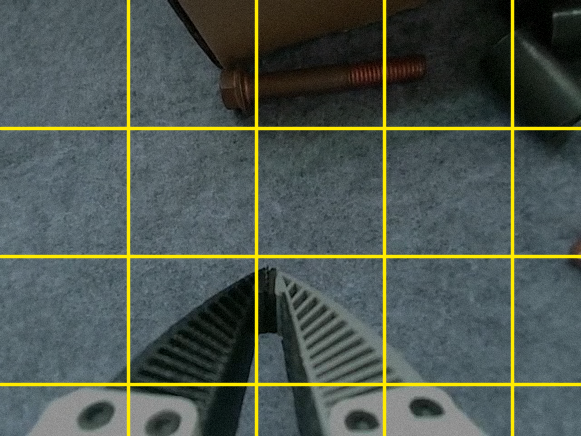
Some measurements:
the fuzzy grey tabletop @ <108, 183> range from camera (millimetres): 155
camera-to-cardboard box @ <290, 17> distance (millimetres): 135
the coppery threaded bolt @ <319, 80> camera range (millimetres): 142
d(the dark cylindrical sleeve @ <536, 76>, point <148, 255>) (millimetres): 136
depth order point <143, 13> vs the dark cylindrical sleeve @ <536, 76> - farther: point <143, 13>
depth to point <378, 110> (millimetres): 142
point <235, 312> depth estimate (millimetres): 109
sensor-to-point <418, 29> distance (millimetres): 144
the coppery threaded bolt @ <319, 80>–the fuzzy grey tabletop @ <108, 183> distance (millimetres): 86
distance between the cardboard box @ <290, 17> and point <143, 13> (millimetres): 69
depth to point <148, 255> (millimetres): 147
